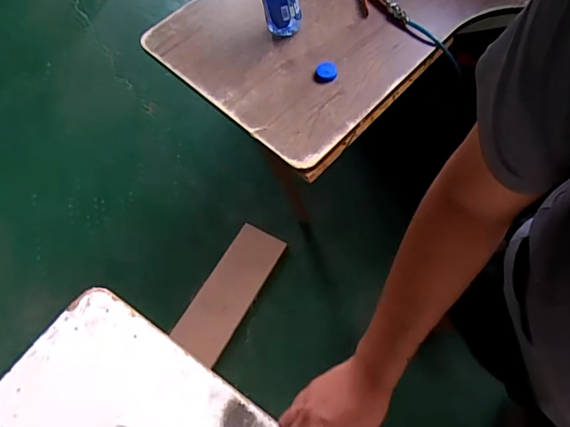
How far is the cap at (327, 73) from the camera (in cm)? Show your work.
Edge pixels: (314, 72), (337, 72)
Actual span: about 4.5 cm
Span in the image = 337 - 314 = 23 px
Focal length: about 450 px
Depth = focal length * actual span / span in the image = 450 * 4.5 / 23 = 88.0 cm
